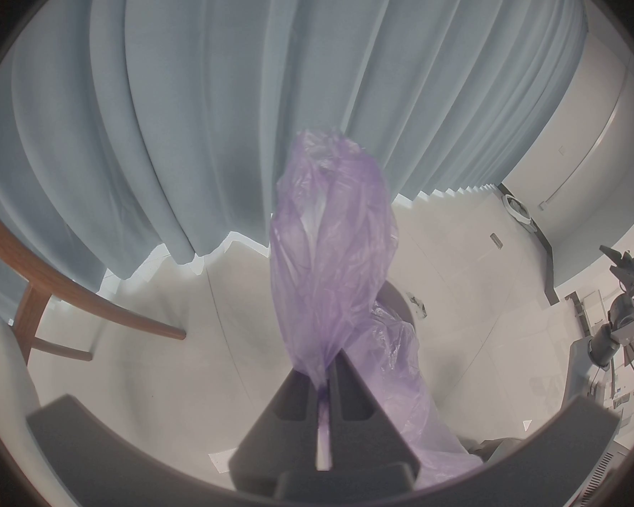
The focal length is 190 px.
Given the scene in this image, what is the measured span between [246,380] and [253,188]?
454 mm

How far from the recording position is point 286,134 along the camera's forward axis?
400mm

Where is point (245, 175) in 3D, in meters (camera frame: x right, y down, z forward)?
(-0.157, -0.168, 0.370)

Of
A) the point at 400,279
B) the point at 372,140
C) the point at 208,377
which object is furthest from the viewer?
the point at 400,279

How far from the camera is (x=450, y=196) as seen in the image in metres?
1.07

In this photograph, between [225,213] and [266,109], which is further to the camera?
[225,213]

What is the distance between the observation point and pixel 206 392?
1.112 feet

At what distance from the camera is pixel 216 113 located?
0.898ft

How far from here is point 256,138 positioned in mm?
286

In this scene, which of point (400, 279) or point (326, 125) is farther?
point (400, 279)

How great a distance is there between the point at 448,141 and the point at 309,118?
59.5 centimetres

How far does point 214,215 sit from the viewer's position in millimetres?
452

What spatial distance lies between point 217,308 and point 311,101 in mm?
553

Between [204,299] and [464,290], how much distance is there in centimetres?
96.4

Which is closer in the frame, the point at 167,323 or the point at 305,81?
the point at 305,81

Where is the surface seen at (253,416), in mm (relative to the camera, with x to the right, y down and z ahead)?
(-150, 383, 336)

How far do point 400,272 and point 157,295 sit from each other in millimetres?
789

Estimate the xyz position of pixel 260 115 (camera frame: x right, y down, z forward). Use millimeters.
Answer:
(-93, -223, 249)

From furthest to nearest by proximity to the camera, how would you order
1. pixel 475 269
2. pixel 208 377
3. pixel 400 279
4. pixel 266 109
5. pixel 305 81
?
pixel 475 269 → pixel 400 279 → pixel 208 377 → pixel 305 81 → pixel 266 109

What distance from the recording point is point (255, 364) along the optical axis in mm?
406

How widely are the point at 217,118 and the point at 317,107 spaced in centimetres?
20.8

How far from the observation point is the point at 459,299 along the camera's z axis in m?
0.62

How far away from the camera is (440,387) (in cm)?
43.4
